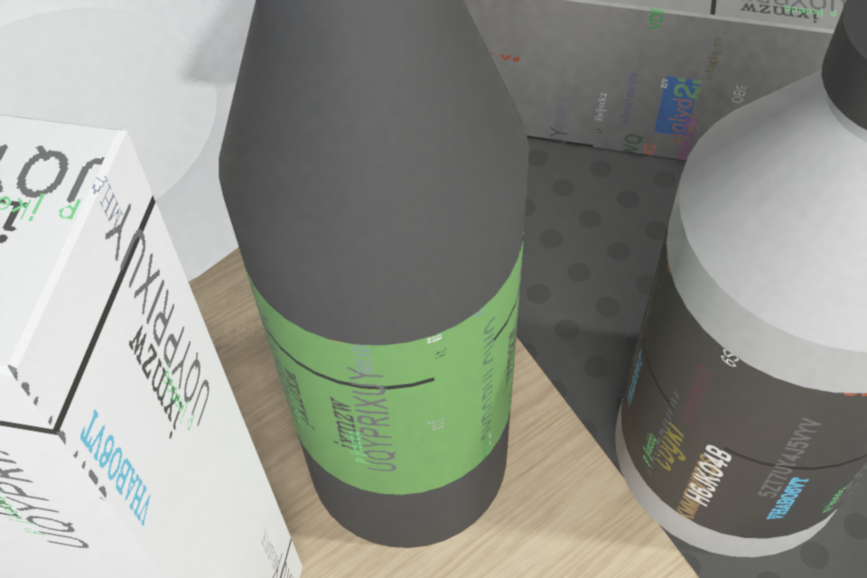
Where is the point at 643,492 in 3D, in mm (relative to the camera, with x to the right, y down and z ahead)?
(60, 58, 298)

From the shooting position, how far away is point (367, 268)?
0.184m

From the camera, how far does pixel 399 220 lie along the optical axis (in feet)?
0.587

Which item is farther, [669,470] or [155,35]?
[155,35]

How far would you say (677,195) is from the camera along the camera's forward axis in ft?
0.739

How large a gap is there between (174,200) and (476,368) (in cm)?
17.6

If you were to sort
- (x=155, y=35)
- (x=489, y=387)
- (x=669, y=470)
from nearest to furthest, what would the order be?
(x=489, y=387)
(x=669, y=470)
(x=155, y=35)

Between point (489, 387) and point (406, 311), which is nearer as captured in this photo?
point (406, 311)

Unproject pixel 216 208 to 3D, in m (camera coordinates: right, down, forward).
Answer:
(-0.074, -0.027, 0.356)

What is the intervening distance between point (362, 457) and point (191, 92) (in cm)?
20.0

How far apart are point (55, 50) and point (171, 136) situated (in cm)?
7.0

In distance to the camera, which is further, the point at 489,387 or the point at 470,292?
the point at 489,387

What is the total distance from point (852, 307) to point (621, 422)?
0.114m

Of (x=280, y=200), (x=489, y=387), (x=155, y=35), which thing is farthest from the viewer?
(x=155, y=35)

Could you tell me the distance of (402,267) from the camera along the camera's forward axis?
0.185 metres

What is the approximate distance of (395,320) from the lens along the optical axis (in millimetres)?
197

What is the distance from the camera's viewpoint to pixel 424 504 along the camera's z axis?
0.901 ft

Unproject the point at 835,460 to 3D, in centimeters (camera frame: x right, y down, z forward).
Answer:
(9.3, 4.0, 24.2)

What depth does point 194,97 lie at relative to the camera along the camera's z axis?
0.395 meters

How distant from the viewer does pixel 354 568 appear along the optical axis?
0.298 metres

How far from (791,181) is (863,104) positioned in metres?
0.022

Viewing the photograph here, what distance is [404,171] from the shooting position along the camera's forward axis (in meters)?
0.173

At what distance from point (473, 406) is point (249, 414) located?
108 mm
